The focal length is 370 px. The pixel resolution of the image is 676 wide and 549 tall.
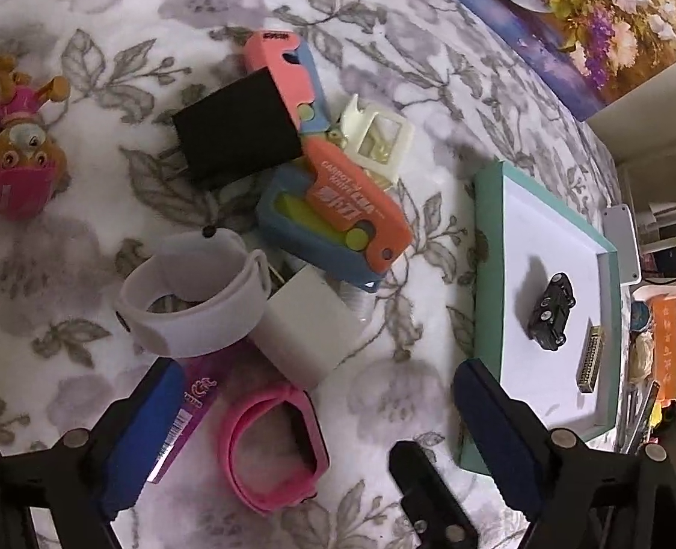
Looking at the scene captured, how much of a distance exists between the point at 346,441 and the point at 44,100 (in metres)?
0.23

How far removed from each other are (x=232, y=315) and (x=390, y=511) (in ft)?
0.55

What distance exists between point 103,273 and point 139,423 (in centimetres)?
9.3

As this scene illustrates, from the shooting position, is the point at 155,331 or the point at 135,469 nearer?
the point at 135,469

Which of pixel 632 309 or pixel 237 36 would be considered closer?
pixel 237 36

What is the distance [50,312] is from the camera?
124mm

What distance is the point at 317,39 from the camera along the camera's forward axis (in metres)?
0.22

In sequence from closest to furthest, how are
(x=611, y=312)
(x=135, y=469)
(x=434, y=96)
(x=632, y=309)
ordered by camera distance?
(x=135, y=469) → (x=434, y=96) → (x=611, y=312) → (x=632, y=309)

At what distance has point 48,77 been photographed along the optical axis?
12.8 cm

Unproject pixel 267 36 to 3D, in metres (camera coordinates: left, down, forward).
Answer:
(0.038, -0.135, 0.176)

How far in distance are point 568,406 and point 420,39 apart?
386 millimetres

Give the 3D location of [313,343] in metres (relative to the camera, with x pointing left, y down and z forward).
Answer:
(0.010, 0.029, 0.154)

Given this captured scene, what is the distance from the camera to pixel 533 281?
30.1cm

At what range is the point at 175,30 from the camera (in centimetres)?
16.9

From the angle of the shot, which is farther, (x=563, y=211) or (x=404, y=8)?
(x=563, y=211)

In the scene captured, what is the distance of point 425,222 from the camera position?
24.2 cm

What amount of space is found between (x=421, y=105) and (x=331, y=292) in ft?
0.58

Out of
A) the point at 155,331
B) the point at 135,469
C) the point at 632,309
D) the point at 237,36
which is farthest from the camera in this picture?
the point at 632,309

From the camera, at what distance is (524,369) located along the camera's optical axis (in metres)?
0.28

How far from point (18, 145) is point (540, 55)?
1.841 ft

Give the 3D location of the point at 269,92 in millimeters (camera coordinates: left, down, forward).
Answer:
(29, -79, 146)

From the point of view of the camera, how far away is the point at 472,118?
0.970 feet

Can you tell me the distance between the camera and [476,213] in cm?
27.0
